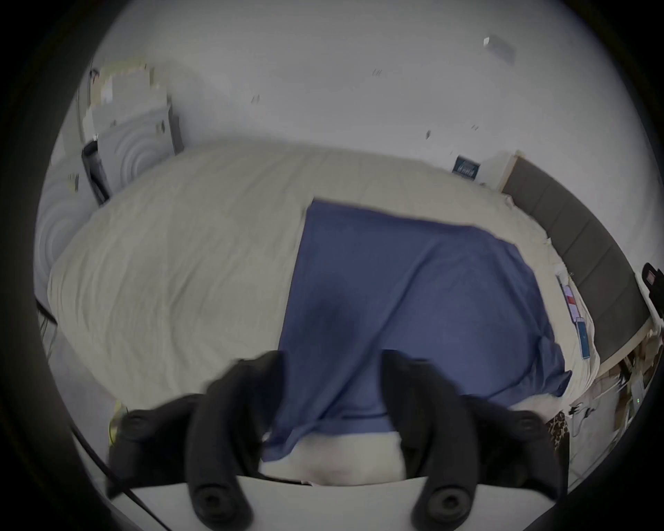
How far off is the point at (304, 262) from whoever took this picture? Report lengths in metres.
0.323 m
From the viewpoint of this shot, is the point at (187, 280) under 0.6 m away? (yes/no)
Yes
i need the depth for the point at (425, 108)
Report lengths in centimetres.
73.3 cm
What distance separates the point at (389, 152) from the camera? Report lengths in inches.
37.5 in
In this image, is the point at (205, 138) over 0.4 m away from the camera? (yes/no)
Yes
